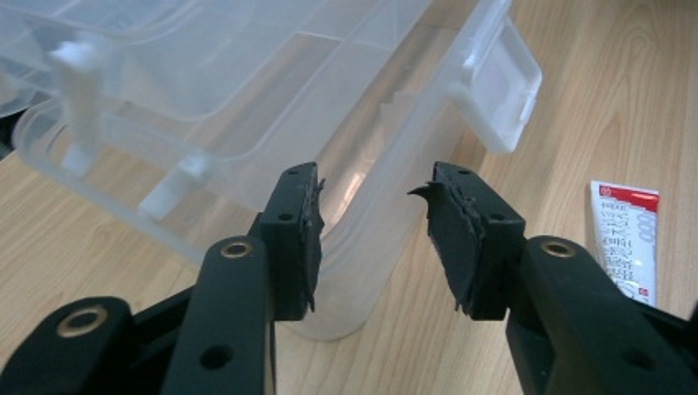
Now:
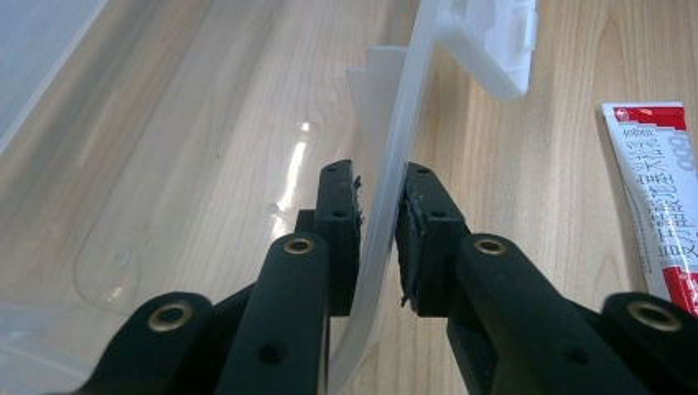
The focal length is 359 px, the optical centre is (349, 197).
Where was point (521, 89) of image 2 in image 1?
[510, 149]
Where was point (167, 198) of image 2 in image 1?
[234, 184]
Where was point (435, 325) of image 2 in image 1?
[413, 319]
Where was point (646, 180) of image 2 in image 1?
[609, 241]
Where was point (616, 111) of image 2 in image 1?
[601, 187]
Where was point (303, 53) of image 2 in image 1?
[363, 102]
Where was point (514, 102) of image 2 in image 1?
[518, 167]
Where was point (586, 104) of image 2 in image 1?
[579, 179]
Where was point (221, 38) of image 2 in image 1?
[304, 81]
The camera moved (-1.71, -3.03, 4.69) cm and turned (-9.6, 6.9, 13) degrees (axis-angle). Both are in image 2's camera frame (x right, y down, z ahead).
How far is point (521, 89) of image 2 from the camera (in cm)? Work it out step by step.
Match in image 1: (510, 149)
Lens distortion: small
Without the rotation = (510, 149) rotated by (9.6, -6.9, -13) degrees = (445, 59)
Disparity in x = 445 - 521 = -76 px
Pixels from centre = 445 - 349 = 96 px
Depth = (focal length · move right - pixels from centre · move ahead) / disparity = (359 · (-1.71) - 96 · 4.69) / (-76) = (-613.89 - 450.24) / (-76) = -1064.13 / (-76) = 14.0 cm
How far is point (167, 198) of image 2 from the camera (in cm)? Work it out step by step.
Match in image 1: (234, 184)
Lens distortion: small
Without the rotation = (234, 184) rotated by (9.6, -6.9, -13) degrees = (175, 154)
Disparity in y = 154 - 198 = -44 px
Pixels from centre = 154 - 197 = -43 px
Depth = (focal length · move down - pixels from centre · move ahead) / disparity = (359 · (-3.03) - (-43) · 4.69) / (-44) = (-1087.77 - (-201.67)) / (-44) = -886.1 / (-44) = 20.1 cm
